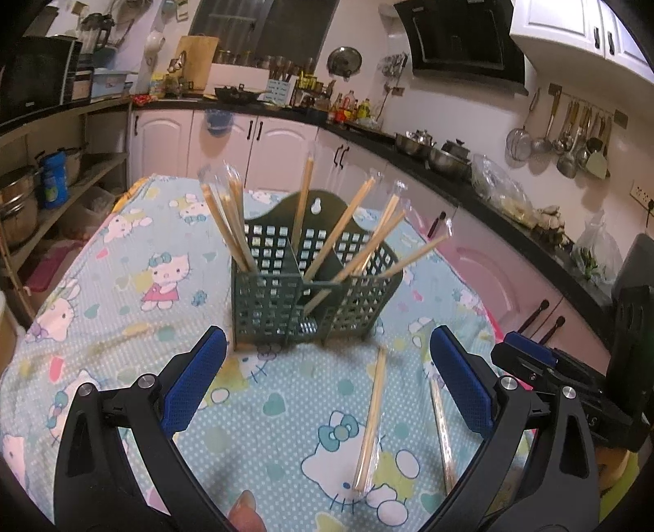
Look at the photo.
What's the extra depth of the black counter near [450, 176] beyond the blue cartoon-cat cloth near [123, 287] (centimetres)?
Around 43.7 cm.

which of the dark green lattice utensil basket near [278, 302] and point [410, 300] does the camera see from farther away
Point [410, 300].

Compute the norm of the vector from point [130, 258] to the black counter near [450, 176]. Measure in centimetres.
Around 83.4 cm.

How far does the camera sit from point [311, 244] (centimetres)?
Around 29.2 cm.

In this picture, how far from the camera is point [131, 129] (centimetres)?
Around 100.9 cm.

